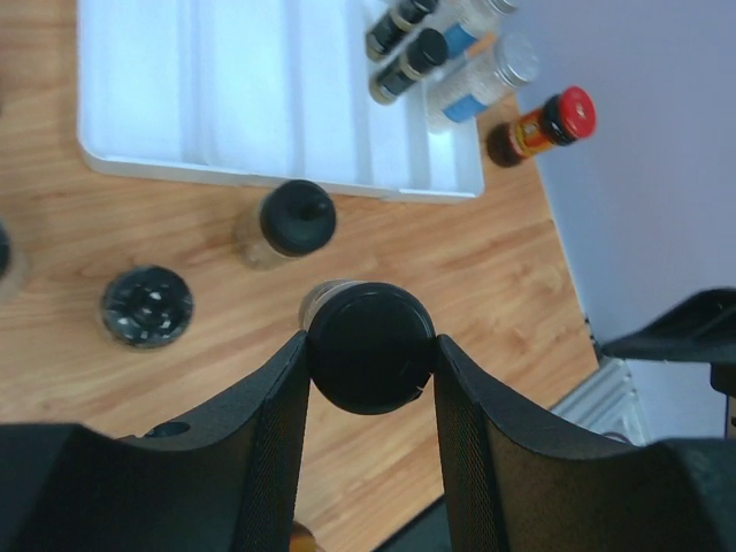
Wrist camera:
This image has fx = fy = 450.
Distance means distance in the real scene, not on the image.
the point at <501, 161> to the point at <320, 217> dist: 0.375 m
farther of the point at <52, 48> and the point at <376, 369>: the point at <52, 48>
Euclidean distance the point at <376, 369> to the point at <390, 336>: 0.011 m
closer one (the point at <255, 69>, the point at <320, 217>): the point at <320, 217>
depth at the point at <349, 519>: 0.480 m
